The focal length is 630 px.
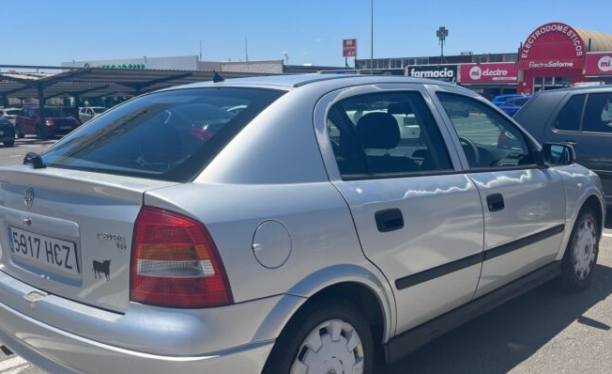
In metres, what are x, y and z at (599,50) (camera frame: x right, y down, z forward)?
(20.03, -9.33, 42.66)

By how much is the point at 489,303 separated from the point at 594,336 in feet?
3.04

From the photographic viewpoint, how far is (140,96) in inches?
153

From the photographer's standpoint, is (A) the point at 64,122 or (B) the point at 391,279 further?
(A) the point at 64,122

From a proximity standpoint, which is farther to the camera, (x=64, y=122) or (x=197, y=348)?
(x=64, y=122)

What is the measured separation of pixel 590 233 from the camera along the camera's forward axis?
5033 millimetres

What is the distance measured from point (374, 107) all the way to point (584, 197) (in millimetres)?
2266

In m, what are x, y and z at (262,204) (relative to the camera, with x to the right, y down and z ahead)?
(-0.17, 0.07, 2.50)

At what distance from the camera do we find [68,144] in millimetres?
3415

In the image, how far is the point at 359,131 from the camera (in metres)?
3.21

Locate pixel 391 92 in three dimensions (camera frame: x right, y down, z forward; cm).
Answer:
(47, -52, 347)

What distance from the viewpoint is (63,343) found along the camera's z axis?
8.53 ft

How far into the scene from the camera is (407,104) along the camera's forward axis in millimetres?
3563

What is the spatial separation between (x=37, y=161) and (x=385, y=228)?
1719 mm

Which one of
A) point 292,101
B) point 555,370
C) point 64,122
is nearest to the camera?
point 292,101

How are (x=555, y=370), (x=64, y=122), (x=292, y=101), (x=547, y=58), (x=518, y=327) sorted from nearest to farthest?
(x=292, y=101)
(x=555, y=370)
(x=518, y=327)
(x=64, y=122)
(x=547, y=58)

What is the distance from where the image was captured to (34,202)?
9.28 ft

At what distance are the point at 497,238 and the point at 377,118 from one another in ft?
3.38

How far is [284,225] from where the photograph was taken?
2.52m

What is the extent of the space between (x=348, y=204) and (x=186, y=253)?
80 cm

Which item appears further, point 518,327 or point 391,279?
point 518,327

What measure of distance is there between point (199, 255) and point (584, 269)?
3.75m

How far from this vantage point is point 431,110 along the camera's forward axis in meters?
3.59
